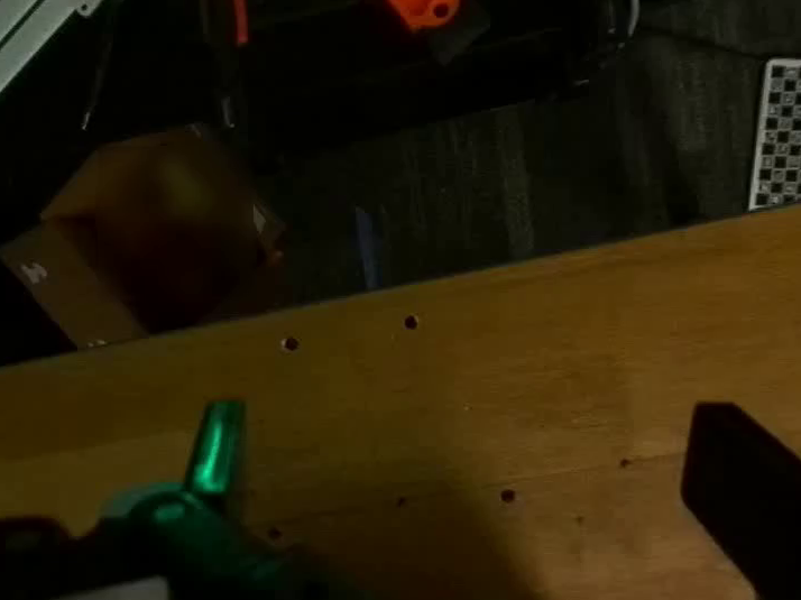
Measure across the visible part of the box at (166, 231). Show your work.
Actual size: about 42.8 cm
Opposite edges: (9, 266), (267, 209)
Apparent size = sqrt((267 - 9)^2 + (266 - 209)^2) = 264 px
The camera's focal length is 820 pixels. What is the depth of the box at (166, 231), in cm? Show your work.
Depth = focal length * actual size / apparent size = 820 * 42.8 / 264 = 132.9 cm
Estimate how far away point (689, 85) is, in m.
1.418
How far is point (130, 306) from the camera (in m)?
1.357
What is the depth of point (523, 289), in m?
0.530
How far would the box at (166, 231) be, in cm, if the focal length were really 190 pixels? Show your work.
Depth = focal length * actual size / apparent size = 190 * 42.8 / 264 = 30.8 cm
